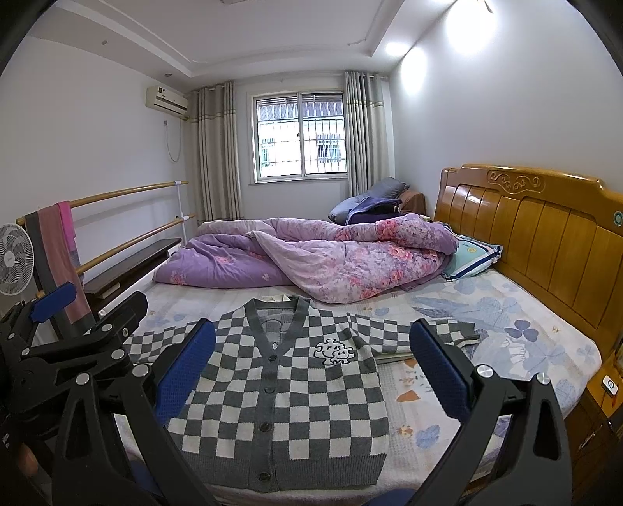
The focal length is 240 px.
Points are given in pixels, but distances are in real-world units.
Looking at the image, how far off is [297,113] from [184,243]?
7.887 feet

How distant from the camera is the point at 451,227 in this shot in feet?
5.103

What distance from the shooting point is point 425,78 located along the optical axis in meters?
1.763

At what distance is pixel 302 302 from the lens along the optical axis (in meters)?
0.856

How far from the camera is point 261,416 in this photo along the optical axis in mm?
423

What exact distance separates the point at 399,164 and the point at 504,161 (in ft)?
6.772

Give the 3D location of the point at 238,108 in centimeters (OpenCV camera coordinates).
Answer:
(-105.1, -213.2, 289.5)

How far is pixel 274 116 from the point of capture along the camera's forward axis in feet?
10.202

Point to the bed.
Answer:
(526, 350)

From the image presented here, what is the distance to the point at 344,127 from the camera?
3072 mm

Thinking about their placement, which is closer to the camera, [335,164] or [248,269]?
[248,269]

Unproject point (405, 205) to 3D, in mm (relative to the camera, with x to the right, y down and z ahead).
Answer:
(985, -519, 2351)

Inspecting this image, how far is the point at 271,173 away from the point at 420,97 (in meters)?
2.302

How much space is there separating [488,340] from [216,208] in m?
3.440

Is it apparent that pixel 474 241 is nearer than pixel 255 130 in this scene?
Yes

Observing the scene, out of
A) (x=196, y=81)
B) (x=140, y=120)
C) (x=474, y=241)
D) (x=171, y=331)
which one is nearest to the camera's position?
(x=171, y=331)

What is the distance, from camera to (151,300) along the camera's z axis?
3.159ft

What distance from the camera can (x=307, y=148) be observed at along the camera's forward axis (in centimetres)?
326.4
